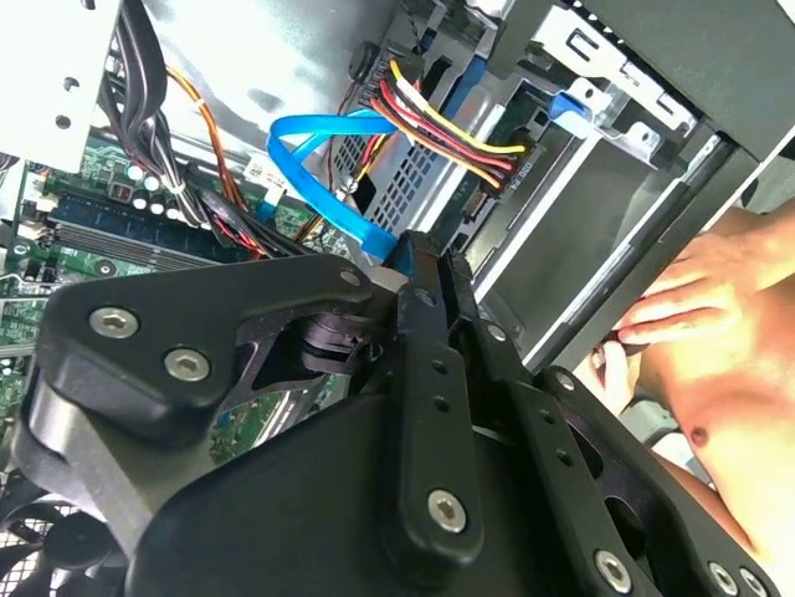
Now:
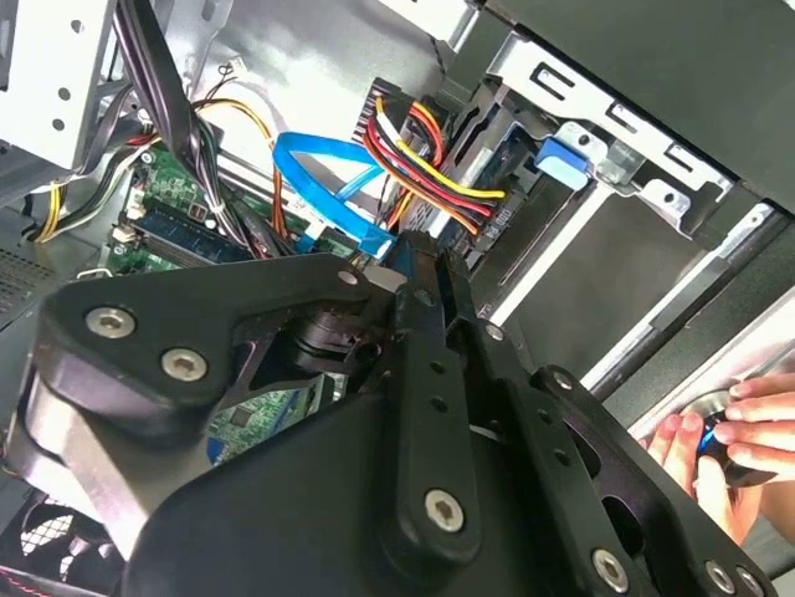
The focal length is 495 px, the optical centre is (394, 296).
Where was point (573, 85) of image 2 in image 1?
[597, 47]
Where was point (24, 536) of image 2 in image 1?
out of view
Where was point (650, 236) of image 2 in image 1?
[599, 166]
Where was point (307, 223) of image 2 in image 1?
[263, 189]
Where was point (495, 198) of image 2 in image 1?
[516, 152]
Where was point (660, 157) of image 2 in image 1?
[653, 105]
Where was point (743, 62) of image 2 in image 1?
[722, 22]
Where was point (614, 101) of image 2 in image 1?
[626, 59]
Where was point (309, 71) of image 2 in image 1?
[230, 20]
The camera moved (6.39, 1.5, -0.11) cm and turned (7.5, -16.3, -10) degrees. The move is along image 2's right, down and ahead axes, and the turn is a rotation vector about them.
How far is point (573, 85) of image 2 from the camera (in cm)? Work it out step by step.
In image 1: (597, 47)
Lens distortion: small
With the camera's turn undone = (597, 47) rotated by (-7.5, 16.3, 10) degrees = (814, 142)
Disparity in x = 814 − 573 = 241 px
Pixels from centre = 814 − 394 = 420 px
Depth = (focal length × move right − pixels from centre × move ahead) ÷ disparity = (495 × 6.39 − 420 × (-0.11)) ÷ 241 = (3163.05 − (-46.2)) ÷ 241 = 3209.25 ÷ 241 = 13.3 cm
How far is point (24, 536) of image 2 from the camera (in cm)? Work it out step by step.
In image 1: out of view, so can't triangulate
Depth by eye ≈ 30.6 cm
